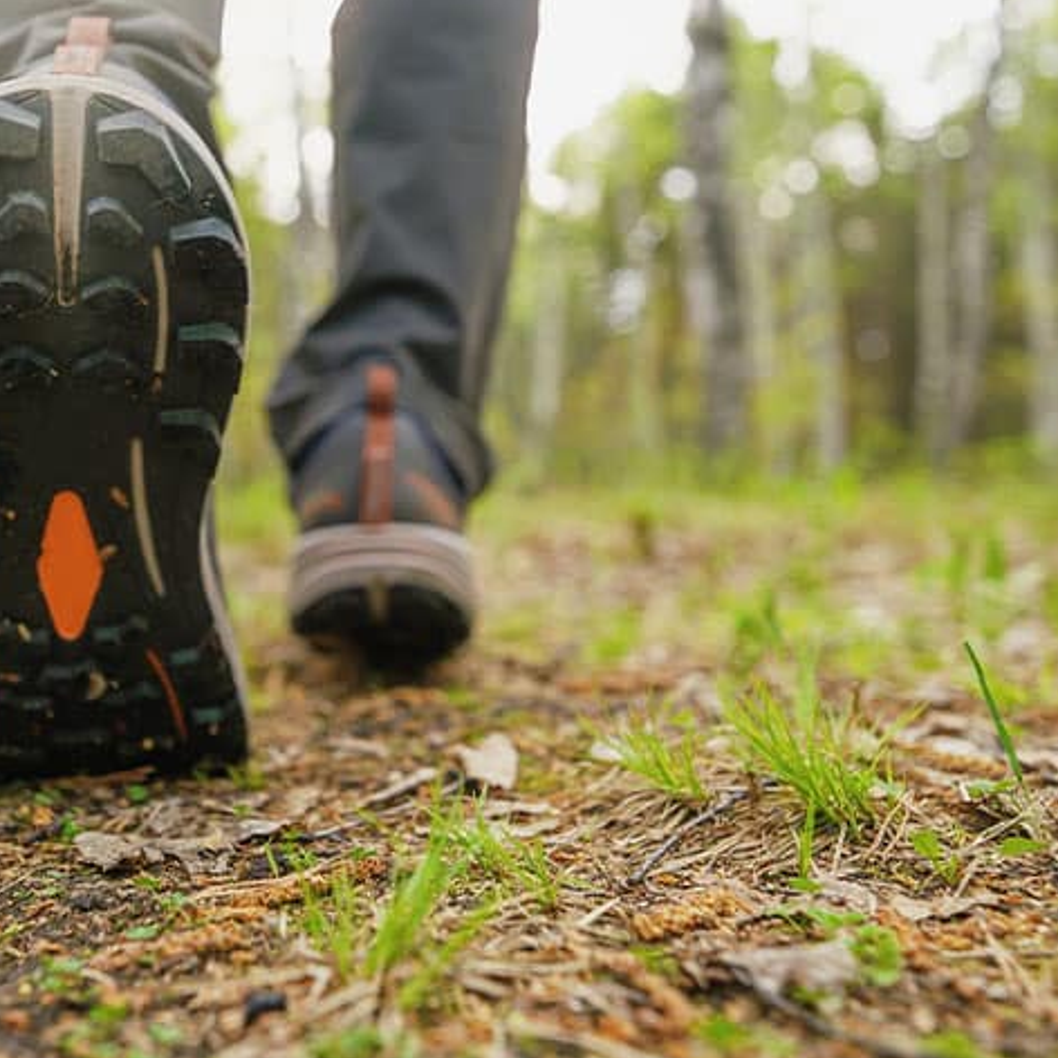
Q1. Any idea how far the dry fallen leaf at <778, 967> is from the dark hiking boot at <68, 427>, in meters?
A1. 0.271

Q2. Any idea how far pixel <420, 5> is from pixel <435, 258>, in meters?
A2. 0.116

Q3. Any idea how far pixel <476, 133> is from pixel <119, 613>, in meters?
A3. 0.293

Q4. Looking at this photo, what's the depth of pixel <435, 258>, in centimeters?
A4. 70.4

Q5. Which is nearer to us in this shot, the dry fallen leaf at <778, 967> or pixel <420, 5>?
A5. dry fallen leaf at <778, 967>

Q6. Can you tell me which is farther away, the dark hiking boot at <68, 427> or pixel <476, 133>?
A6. pixel <476, 133>

